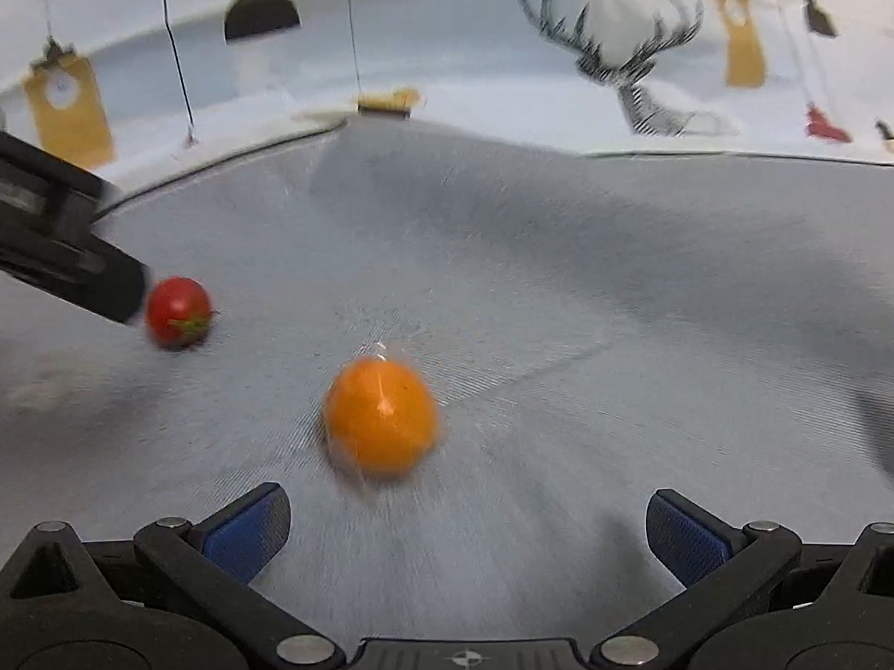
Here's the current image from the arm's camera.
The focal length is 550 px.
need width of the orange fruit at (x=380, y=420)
Approx. 1.5 in.
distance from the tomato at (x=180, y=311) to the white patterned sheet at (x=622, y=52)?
Approx. 16.4 in.
